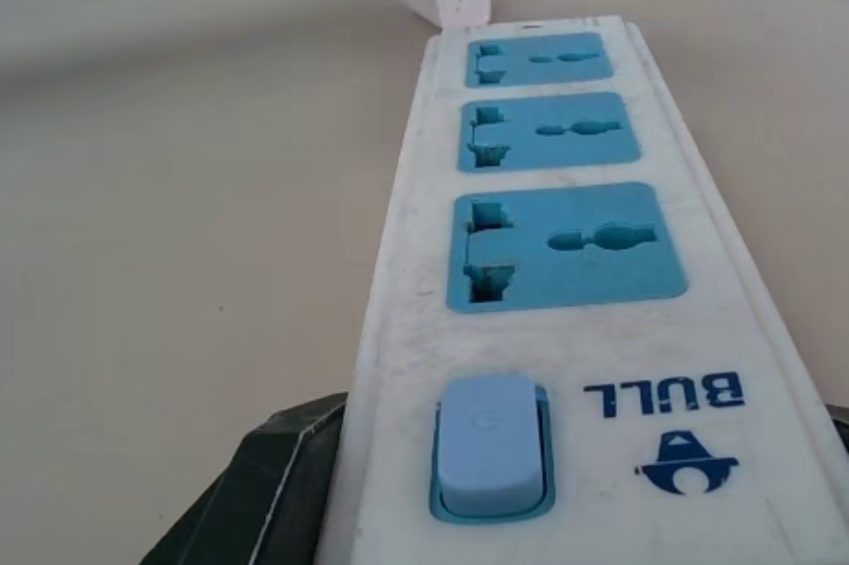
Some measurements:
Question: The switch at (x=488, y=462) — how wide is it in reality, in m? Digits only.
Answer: 0.01

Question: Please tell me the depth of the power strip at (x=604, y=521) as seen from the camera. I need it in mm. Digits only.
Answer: 69

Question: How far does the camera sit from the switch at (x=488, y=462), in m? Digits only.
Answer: 0.07

